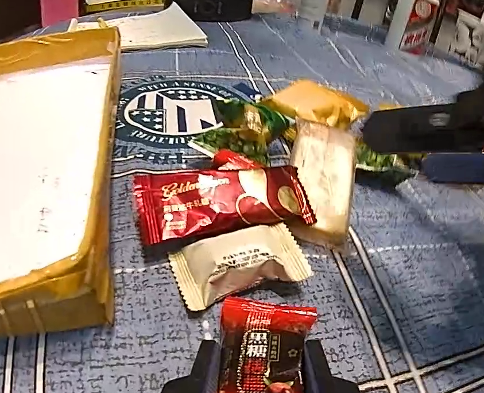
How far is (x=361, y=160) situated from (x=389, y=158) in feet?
0.069

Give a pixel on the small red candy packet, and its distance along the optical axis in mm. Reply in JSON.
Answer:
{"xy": [262, 373], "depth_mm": 109}

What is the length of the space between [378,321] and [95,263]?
122mm

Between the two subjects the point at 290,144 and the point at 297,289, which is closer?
the point at 297,289

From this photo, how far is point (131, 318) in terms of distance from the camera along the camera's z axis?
0.131 metres

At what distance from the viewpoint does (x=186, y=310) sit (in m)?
0.137

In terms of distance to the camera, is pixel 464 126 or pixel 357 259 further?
pixel 357 259

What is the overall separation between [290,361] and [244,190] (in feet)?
0.263

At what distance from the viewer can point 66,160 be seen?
203 millimetres

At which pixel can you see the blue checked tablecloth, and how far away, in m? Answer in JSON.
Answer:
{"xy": [462, 298], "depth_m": 0.162}

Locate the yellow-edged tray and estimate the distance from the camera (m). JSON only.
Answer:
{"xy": [101, 205], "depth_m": 0.128}

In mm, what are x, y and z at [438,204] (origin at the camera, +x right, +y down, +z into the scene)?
(140, 1, 227)

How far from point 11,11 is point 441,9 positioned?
172.2 centimetres

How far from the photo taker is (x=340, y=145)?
210 millimetres

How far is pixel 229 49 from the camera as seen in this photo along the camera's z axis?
41.4cm

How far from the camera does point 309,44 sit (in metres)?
0.496

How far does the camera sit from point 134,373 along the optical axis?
0.113 m

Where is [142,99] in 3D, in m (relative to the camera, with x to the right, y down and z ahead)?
(-0.081, -0.082, 0.278)

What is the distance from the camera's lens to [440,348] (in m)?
0.136

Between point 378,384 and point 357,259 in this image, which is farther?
point 357,259
